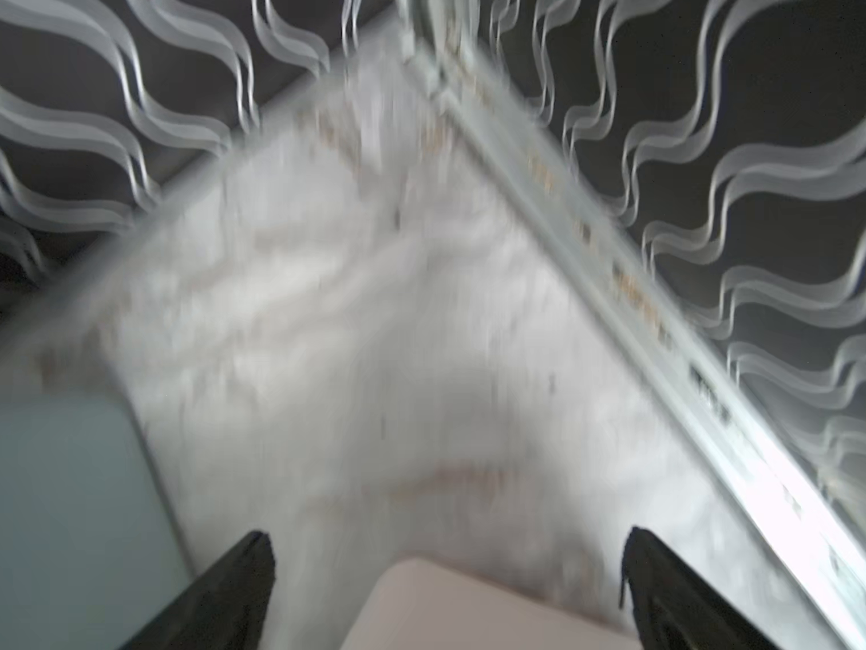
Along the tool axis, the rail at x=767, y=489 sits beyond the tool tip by 8.4 centimetres.
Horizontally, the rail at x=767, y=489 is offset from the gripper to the right.
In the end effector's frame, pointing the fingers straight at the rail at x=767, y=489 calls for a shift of 16.1 centimetres right and 6.7 centimetres down.
